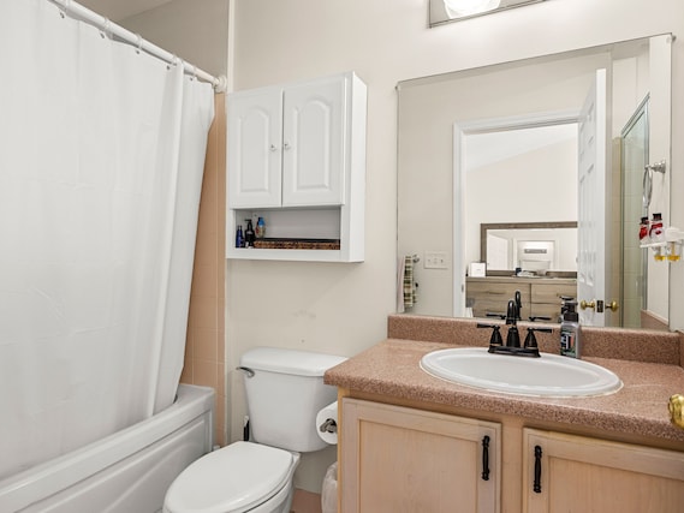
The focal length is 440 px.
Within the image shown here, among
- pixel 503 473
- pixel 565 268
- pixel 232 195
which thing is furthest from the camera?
pixel 232 195

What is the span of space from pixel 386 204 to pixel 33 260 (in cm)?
126

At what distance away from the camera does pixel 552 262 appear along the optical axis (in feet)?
5.19

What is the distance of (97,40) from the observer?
1547mm

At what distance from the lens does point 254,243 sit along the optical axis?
76.7 inches

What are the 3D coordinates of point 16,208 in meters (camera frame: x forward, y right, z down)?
(1.31, -0.98, -0.14)

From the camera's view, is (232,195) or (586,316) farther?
(232,195)

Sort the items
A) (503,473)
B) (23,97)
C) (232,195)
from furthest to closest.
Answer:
(232,195)
(23,97)
(503,473)

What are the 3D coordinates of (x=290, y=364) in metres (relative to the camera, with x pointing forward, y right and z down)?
(1.79, -0.21, 0.44)

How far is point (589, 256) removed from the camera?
1.53 m

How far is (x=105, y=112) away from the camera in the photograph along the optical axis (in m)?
1.58

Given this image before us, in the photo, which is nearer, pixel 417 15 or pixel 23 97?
pixel 23 97

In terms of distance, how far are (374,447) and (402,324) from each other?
23.7 inches

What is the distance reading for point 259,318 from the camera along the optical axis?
83.0 inches

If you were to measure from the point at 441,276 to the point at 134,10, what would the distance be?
7.06 feet

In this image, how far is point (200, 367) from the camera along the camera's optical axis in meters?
2.17

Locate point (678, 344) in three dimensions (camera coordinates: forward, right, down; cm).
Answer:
(139, 104, 27)

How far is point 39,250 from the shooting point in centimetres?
137

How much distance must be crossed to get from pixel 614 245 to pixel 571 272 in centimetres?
16

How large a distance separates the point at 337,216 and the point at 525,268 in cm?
78

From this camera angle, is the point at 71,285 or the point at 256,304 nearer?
the point at 71,285

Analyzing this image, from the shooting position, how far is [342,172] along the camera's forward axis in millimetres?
1708

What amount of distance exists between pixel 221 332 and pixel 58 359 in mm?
779
